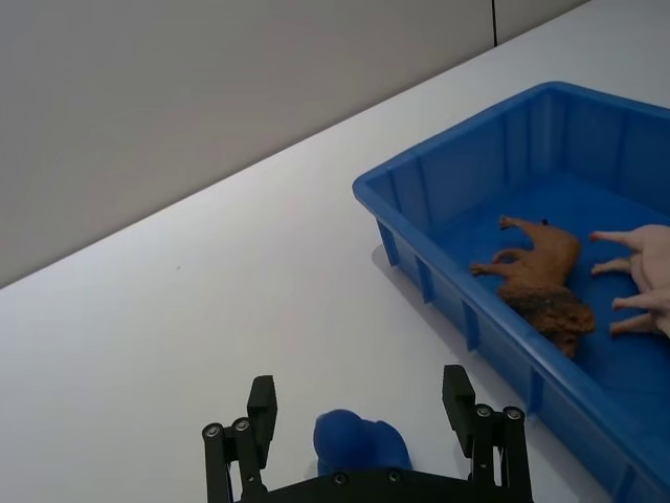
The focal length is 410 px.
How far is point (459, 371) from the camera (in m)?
0.167
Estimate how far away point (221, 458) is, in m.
0.145
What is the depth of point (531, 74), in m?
0.478
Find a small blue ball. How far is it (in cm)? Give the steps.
Location: (361, 443)
Opposite edges: (313, 444), (401, 436)
Apparent size = √((401 - 313)² + (444 - 436)²) = 88 px
True size ≈ 4.1 cm
Distance from the camera = focal length · true size / apparent size = 410 · 4.1 / 88 = 19.1 cm
